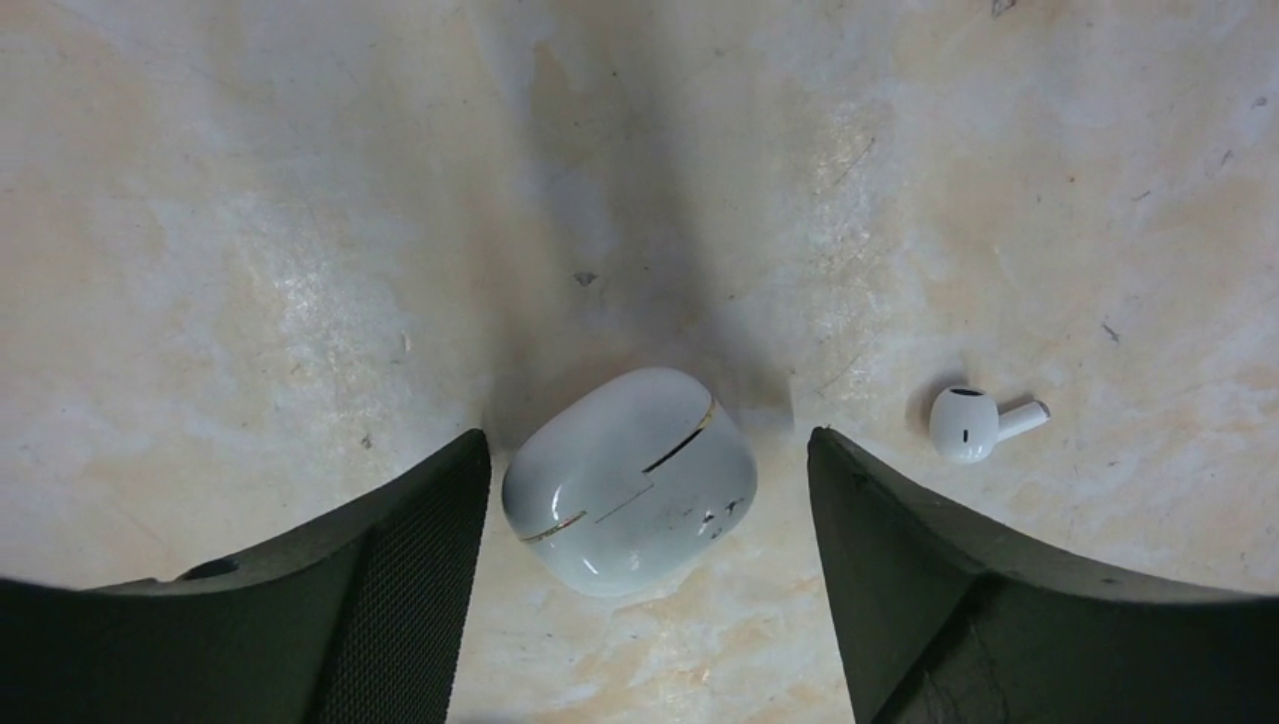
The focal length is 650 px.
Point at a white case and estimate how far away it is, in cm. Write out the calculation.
Position in the image: (631, 480)
Edges: (540, 559), (721, 406)
Size in pixels = √((721 - 540)² + (559 - 406)²) = 237 px
Physical size ≈ 4.9 cm
Depth = focal length · physical size / size in pixels = 650 · 4.9 / 237 = 13.4 cm
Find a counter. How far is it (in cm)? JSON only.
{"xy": [272, 227], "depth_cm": 13.1}
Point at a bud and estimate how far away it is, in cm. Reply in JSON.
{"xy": [979, 423], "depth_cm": 15.2}
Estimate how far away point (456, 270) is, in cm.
13.8
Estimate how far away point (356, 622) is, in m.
0.079
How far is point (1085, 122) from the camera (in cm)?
13.9
